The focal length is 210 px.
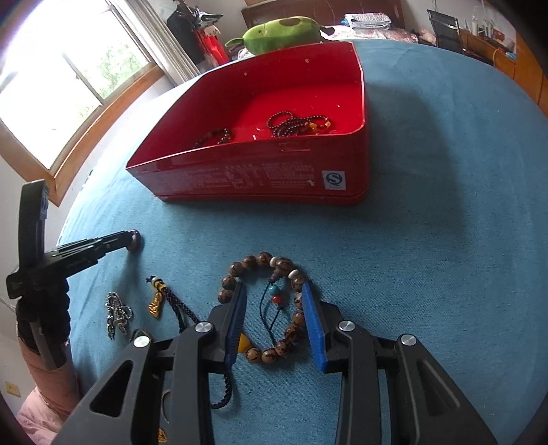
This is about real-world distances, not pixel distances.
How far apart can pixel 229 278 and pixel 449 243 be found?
16.6 cm

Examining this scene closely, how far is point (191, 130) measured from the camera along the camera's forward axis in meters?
0.276

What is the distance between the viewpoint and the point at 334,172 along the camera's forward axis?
12.6 cm

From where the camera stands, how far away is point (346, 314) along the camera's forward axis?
122 millimetres

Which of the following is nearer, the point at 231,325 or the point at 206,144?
the point at 231,325

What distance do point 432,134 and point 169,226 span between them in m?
0.304

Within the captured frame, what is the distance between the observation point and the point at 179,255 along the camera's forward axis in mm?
190

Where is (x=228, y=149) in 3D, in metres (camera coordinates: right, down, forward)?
(-0.030, -0.056, 0.130)

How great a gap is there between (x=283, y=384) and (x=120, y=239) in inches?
8.78

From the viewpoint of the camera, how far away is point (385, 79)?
0.216m

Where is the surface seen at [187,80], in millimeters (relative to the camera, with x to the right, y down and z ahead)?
(-799, -1431, 1457)

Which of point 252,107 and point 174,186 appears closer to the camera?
point 174,186

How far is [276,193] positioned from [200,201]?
0.094 m

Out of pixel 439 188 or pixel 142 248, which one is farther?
pixel 142 248

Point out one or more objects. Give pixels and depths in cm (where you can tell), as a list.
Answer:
- silver chain necklace (116, 313)
- red tin box (253, 178): 15.5 cm
- brown bead bracelet (263, 259)
- green plush toy (281, 34)

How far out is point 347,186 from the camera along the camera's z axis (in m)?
0.134

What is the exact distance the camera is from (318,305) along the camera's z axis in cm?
9.5

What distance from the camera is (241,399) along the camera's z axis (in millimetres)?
116
